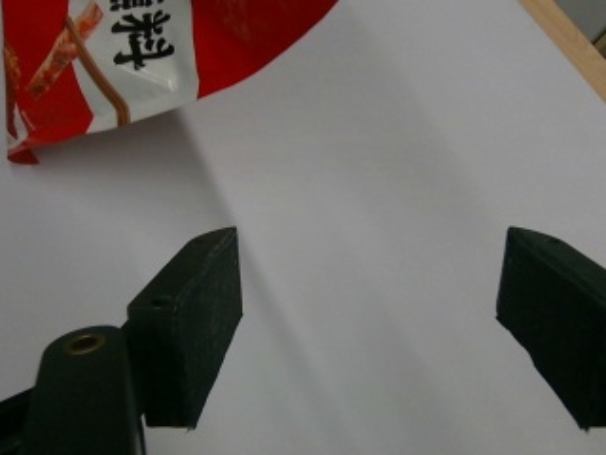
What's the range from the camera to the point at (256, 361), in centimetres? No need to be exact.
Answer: Looks like 20 centimetres.
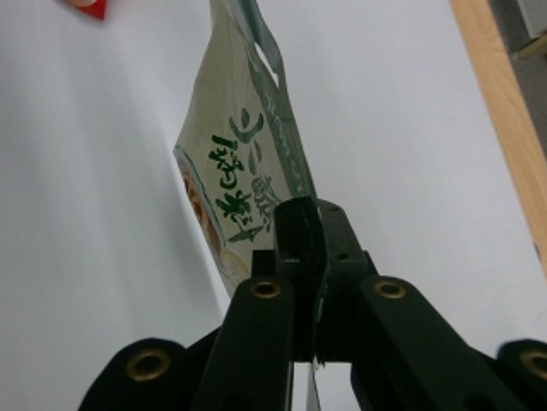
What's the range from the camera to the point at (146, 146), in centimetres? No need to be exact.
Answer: Looks like 28 centimetres.
